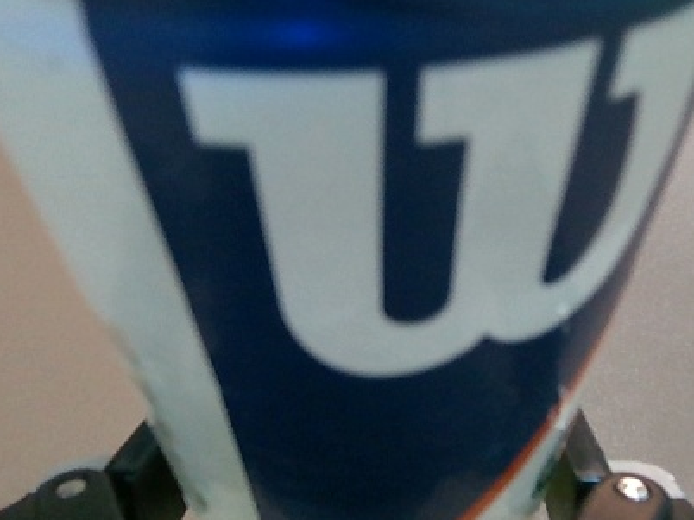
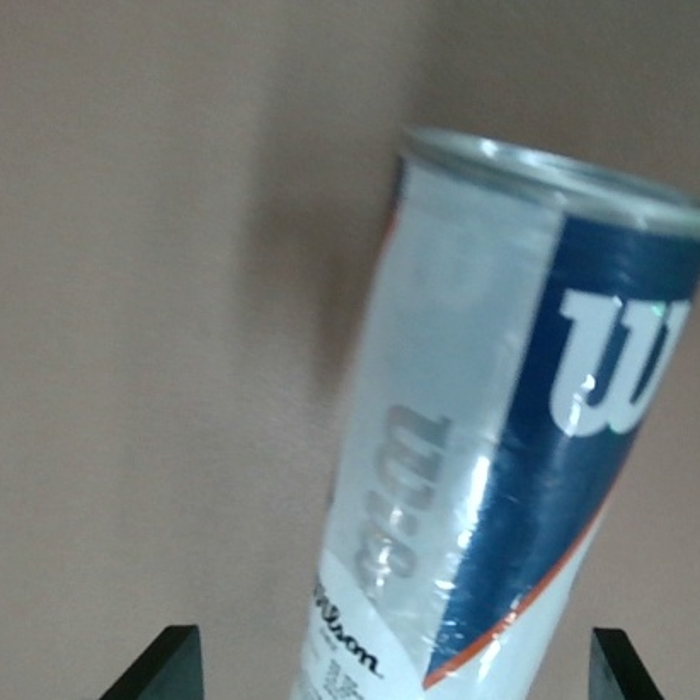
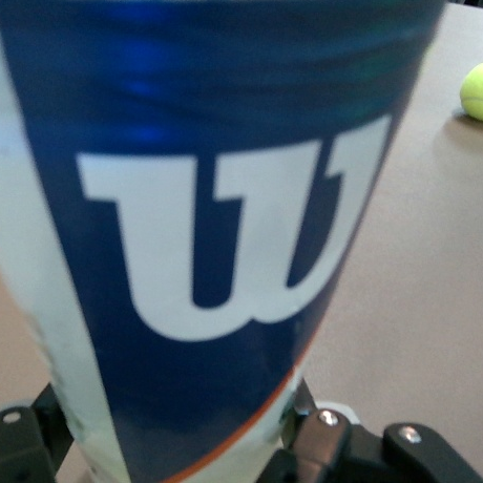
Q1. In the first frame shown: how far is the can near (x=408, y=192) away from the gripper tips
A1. 121 millimeters.

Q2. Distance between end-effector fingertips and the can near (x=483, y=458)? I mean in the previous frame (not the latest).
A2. 61 millimeters.

